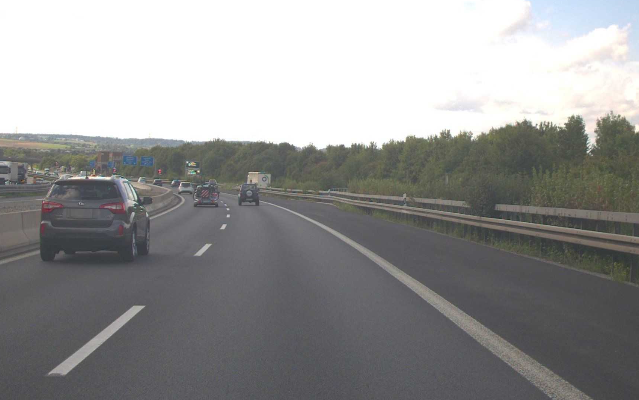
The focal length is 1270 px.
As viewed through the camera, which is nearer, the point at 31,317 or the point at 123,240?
the point at 31,317

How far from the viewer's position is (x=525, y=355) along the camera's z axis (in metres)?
11.9

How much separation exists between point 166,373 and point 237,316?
188 inches

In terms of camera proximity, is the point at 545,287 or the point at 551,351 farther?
the point at 545,287

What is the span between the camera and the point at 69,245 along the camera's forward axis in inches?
915

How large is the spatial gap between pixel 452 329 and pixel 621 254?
12.7 meters

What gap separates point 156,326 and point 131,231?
10.0 meters

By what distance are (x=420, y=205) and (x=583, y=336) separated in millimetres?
46333

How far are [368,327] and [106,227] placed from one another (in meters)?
10.3

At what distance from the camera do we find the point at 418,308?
16233 mm

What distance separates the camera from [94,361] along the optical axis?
11.1 metres

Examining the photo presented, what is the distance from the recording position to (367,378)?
1028 centimetres

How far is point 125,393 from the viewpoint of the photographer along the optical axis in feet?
30.9

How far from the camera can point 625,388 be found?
9.91 metres

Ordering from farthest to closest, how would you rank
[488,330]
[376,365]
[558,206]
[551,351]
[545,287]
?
[558,206] > [545,287] > [488,330] > [551,351] > [376,365]

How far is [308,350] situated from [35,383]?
3.06m

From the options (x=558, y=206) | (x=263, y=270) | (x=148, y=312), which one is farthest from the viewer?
(x=558, y=206)

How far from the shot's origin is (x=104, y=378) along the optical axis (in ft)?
33.4

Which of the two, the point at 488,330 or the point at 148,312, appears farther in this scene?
the point at 148,312

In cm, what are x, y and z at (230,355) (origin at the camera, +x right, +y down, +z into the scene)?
(-81, 142, 1169)

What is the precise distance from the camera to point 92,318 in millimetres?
14761

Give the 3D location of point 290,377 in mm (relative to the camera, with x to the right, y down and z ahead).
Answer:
(-239, 1434, 10336)

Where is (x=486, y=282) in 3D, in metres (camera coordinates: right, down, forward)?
(2.74, 1.34, 20.87)
